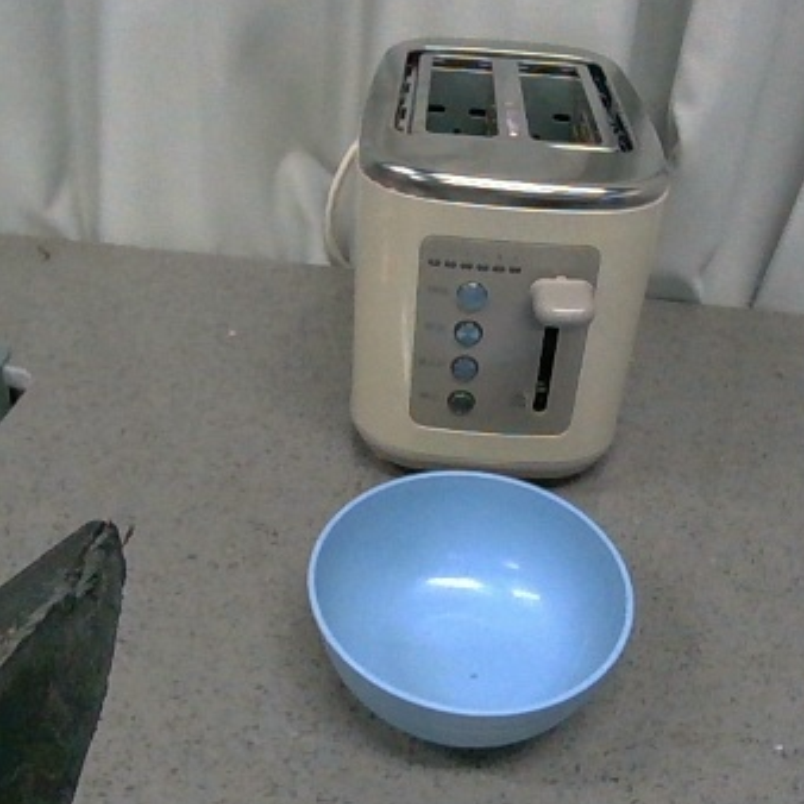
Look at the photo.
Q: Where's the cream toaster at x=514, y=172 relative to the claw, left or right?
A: Right.
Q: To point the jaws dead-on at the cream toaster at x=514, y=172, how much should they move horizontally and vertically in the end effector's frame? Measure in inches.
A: Right by 1.4 inches; down by 2.7 inches.
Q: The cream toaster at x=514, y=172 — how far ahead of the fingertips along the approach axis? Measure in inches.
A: 13.7 inches.
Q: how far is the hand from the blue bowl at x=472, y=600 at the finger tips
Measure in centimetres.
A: 35.9 centimetres.
